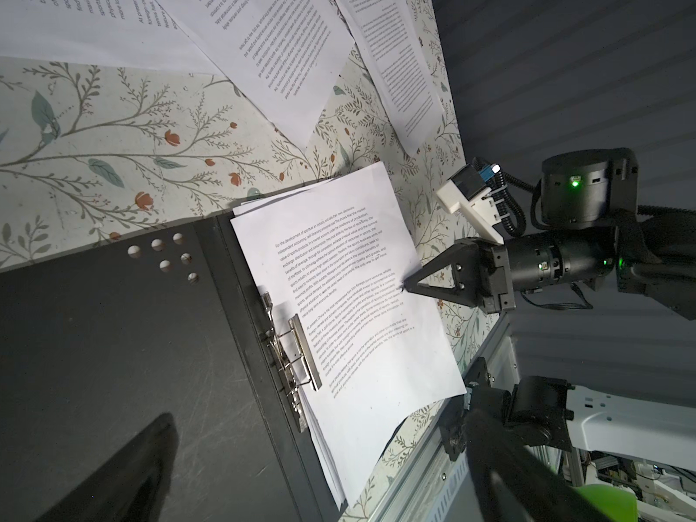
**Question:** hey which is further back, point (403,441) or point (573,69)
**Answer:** Probably point (573,69).

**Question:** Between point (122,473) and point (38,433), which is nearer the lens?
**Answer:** Point (122,473).

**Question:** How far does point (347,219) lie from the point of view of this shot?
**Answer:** 351 millimeters, roughly.

